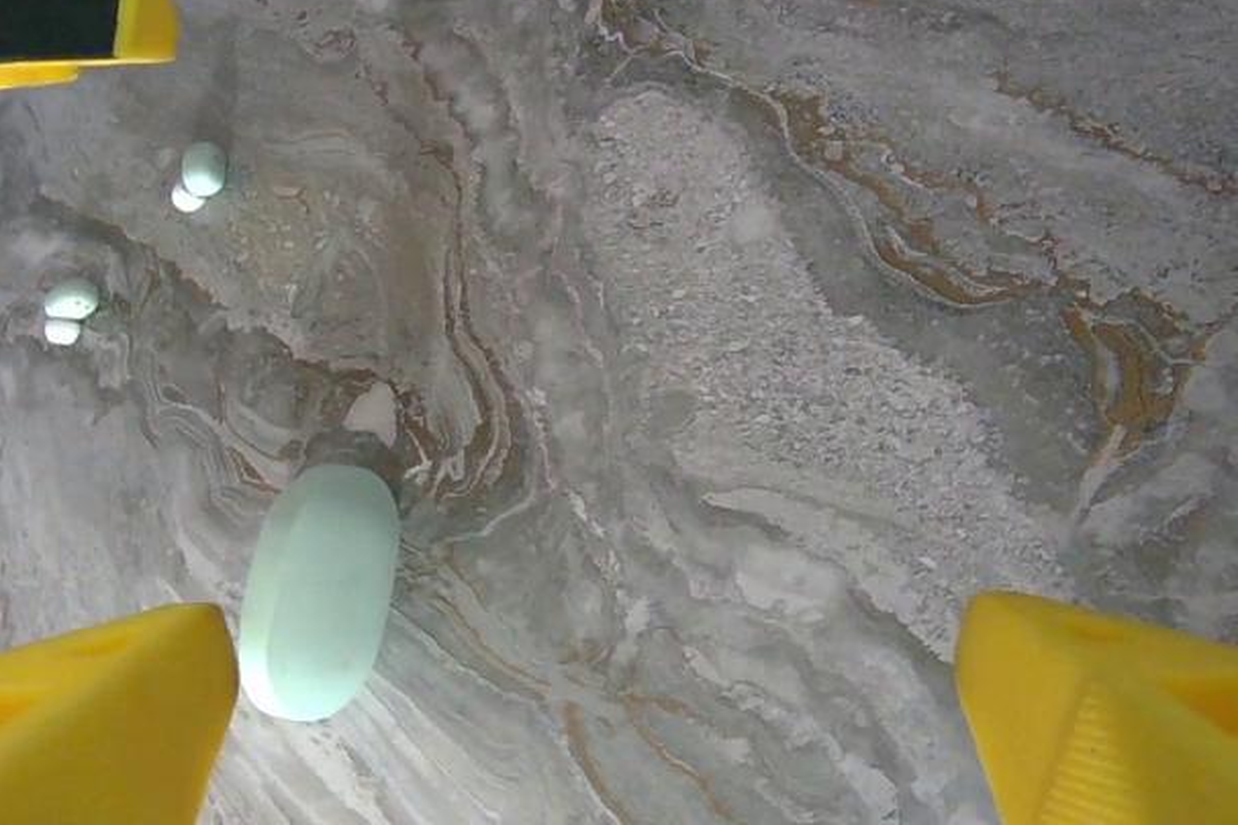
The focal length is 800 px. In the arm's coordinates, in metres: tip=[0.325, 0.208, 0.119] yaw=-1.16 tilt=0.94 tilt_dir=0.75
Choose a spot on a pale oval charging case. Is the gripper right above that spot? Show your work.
Pale oval charging case: at (319, 591)
Where the gripper would land: (783, 659)
Offset right in the picture ~ -0.094 m
Offset up in the picture ~ 0.016 m
Picture right, in the arm's axes = (cos(yaw), sin(yaw)) = (cos(-1.16), sin(-1.16)) = (0.399, -0.917)
Picture up, in the arm's axes = (-sin(yaw), cos(yaw)) = (0.917, 0.399)
Move = offset right * picture right + offset up * picture up = -0.094 * (0.399, -0.917) + 0.016 * (0.917, 0.399) = (-0.023, 0.093) m
Target = tip + move = (0.325, 0.208) + (-0.023, 0.093) = (0.302, 0.301) m
Length of the move = sqrt((-0.023)**2 + 0.093**2) = 0.096 m
Lined up (within 0.02 m)? 0.096 >= 0.02, so no
